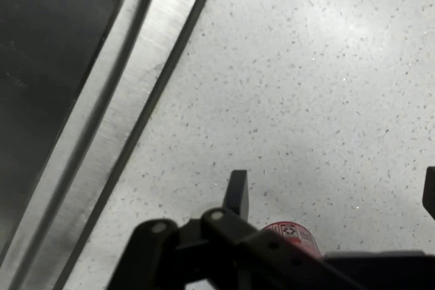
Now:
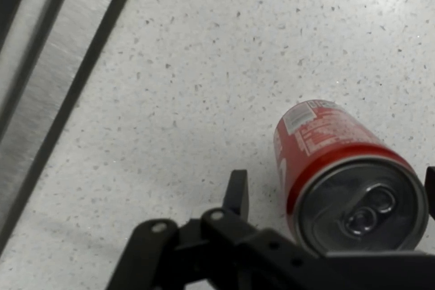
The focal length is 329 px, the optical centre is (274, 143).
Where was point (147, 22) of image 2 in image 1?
[143, 176]
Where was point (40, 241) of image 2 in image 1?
out of view
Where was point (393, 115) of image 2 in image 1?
[344, 226]
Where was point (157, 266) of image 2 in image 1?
on the gripper
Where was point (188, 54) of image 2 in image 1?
[177, 196]
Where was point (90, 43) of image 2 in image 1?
[99, 196]
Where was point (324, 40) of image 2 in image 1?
[283, 176]
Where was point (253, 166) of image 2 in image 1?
hidden
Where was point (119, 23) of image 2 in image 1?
[121, 179]
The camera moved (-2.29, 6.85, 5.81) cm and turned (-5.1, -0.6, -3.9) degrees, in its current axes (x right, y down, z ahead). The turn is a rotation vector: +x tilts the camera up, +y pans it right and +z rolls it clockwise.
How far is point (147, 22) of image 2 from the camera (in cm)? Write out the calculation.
Same point in image 1: (143, 176)
Lens distortion: small
Without the rotation = (143, 176) rotated by (5.1, 0.6, 3.9) degrees = (147, 138)
Parallax in y = 138 - 22 = 116 px
Pixels from centre = 138 - 143 = -5 px
Depth = (focal length * move down - pixels from centre * move ahead) / parallax = (329 * 6.85 - (-5) * 5.81) / 116 = (2253.65 - (-29.05)) / 116 = 2282.7 / 116 = 19.7 cm
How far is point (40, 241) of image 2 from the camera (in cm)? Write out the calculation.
Same point in image 1: out of view, so can't triangulate
Depth ≈ 23.8 cm
